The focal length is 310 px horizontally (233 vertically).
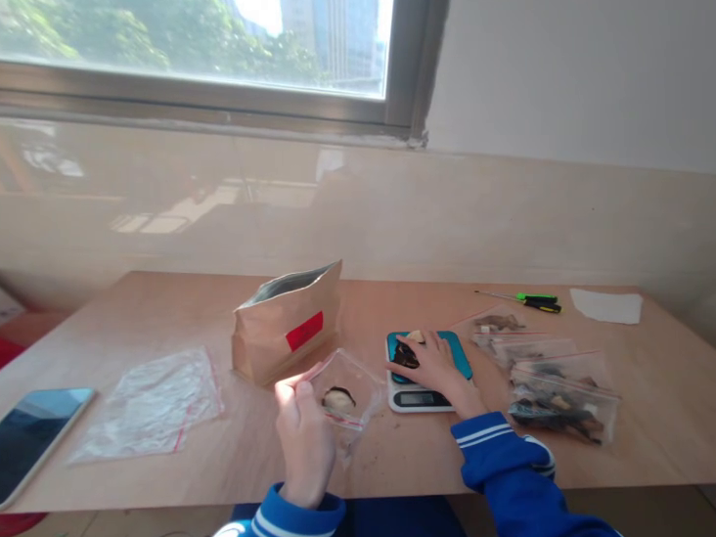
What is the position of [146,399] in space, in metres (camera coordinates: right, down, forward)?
(-0.283, 0.238, 0.453)

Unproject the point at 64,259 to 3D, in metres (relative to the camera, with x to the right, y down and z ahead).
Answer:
(-0.650, -0.020, 0.811)

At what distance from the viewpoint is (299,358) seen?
0.520 metres

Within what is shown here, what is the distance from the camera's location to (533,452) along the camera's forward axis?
29.4 centimetres

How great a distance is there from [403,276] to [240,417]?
47.8 centimetres

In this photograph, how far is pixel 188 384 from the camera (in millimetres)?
478

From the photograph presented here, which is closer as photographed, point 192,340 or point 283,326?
point 283,326

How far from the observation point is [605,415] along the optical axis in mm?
380

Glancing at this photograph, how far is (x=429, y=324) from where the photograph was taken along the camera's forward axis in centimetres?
58.5

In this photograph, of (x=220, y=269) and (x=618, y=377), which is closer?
(x=618, y=377)

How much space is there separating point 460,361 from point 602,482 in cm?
25.6

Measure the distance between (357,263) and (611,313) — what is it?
60.0 cm

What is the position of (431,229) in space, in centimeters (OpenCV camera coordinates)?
(15.4, -10.6, 64.6)

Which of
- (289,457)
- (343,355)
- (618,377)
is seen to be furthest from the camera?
(618,377)

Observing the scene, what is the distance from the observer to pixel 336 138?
1.780 feet

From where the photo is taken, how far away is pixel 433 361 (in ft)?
1.440

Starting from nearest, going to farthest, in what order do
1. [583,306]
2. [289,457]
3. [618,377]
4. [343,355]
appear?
[289,457] < [343,355] < [618,377] < [583,306]

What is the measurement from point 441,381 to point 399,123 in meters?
0.539

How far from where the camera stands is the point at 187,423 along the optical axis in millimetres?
423

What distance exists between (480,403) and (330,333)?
314mm

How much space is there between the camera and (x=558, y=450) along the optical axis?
1.204 ft

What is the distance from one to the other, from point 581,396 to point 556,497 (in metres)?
0.227
